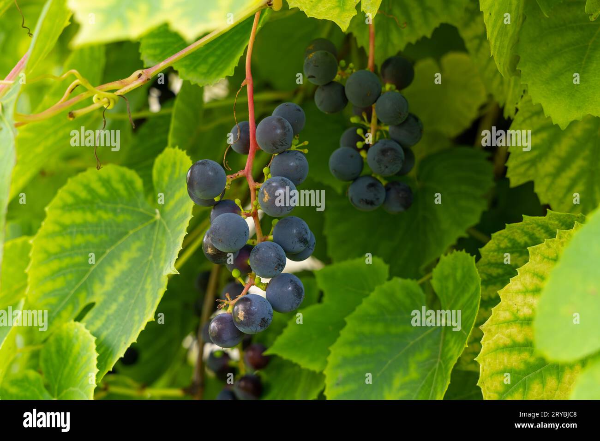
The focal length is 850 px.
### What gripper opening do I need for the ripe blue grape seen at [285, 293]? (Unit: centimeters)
1.6 cm

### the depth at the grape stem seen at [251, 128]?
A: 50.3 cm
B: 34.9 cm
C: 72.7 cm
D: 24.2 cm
B: 34.9 cm

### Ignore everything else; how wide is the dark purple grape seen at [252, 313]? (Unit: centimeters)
1.5 cm

